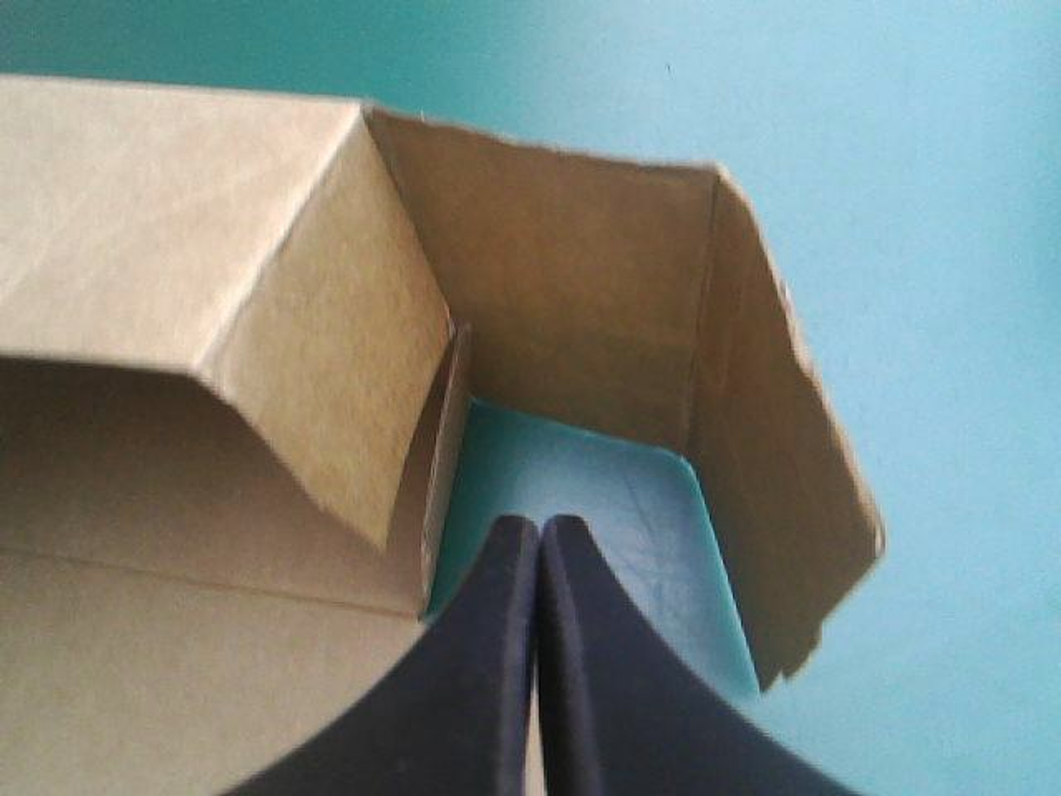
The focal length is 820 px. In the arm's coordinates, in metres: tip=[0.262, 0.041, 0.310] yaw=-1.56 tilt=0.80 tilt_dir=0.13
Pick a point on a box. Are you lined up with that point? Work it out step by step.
Box: at (256, 592)
Where the gripper would land, going straight down: (590, 680)
Gap right in the picture ≈ -0.145 m
Gap up in the picture ≈ 0.034 m
Picture right, in the arm's axes = (cos(yaw), sin(yaw)) = (cos(-1.56), sin(-1.56)) = (0.011, -1.000)
Picture up, in the arm's axes = (-sin(yaw), cos(yaw)) = (1.000, 0.011)
Move = gap right * picture right + gap up * picture up = -0.145 * (0.011, -1.000) + 0.034 * (1.000, 0.011) = (0.032, 0.145) m
Target = tip + move = (0.262, 0.041) + (0.032, 0.145) = (0.294, 0.186) m
Length of the move = sqrt(0.032^2 + 0.145^2) = 0.148 m
Lined up (within 0.02 m)? 0.148 >= 0.02, so no
